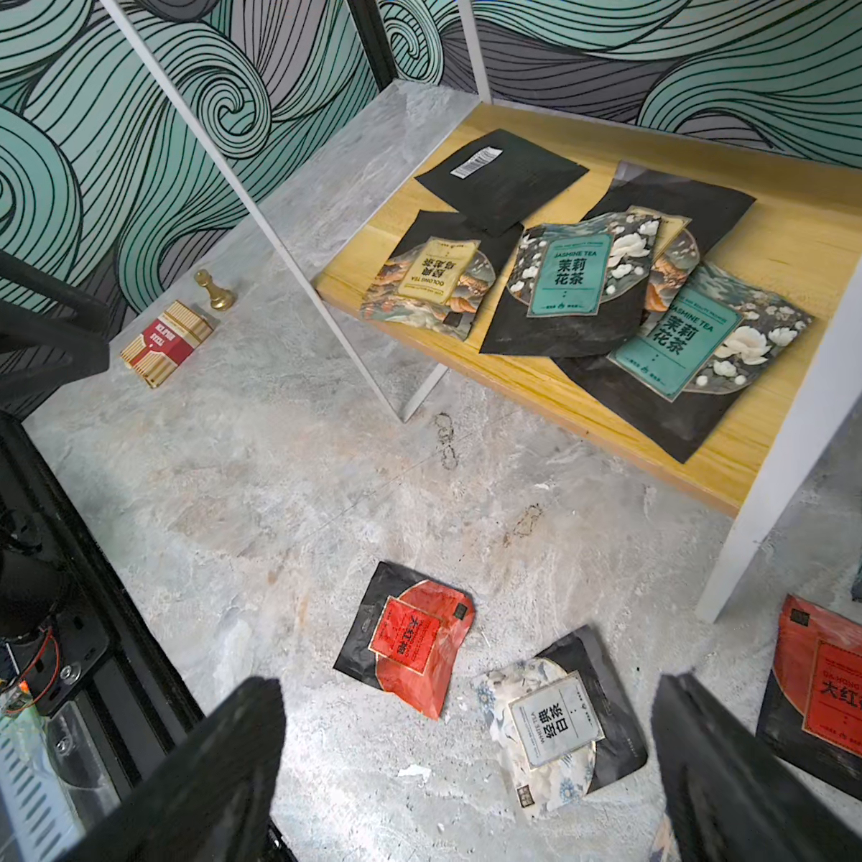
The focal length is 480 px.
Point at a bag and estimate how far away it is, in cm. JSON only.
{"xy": [414, 618], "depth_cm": 35.6}
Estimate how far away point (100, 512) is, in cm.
48.4
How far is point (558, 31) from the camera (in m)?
0.583
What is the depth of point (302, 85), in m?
0.732
